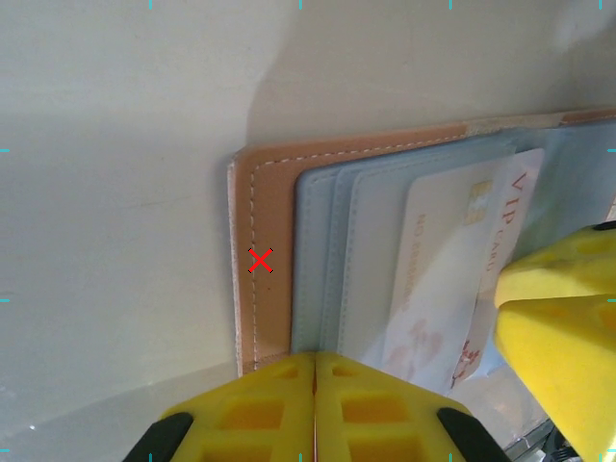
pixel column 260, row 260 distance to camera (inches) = 3
